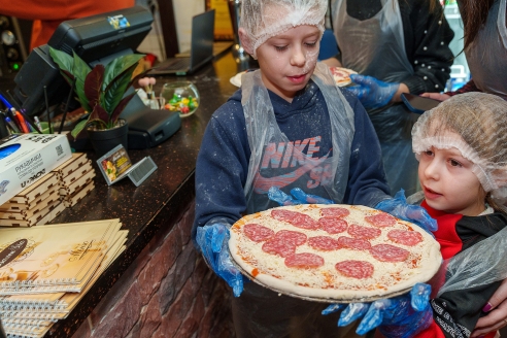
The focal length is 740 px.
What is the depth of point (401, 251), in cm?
115.1
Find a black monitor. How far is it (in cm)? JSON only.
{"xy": [86, 45], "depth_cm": 153.0}
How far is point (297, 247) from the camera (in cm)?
117.3
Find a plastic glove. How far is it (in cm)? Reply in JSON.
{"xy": [220, 254], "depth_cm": 116.8}
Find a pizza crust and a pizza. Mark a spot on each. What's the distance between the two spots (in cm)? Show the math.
Pizza crust: pixel (328, 272), depth ≈ 110.5 cm
Pizza: pixel (334, 251), depth ≈ 116.5 cm
Difference in the image plane ≈ 2.6 cm
Depth difference = 116.5 - 110.5 = 6.0 cm
Total distance = sqrt(difference in the image plane^2 + depth difference^2) = sqrt(2.6^2 + 6.0^2) = 6.5 cm
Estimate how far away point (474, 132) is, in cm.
119.6
